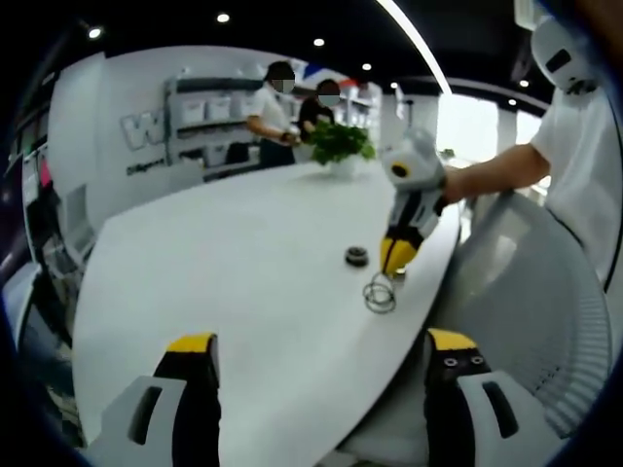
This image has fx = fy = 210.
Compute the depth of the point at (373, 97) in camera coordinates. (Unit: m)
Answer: Its depth is about 3.71 m.
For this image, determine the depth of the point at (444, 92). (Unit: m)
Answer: 3.39 m or so.
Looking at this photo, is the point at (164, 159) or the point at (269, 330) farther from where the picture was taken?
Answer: The more distant is the point at (164, 159).
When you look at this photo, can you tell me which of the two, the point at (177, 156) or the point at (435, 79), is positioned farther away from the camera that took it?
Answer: That's the point at (435, 79).
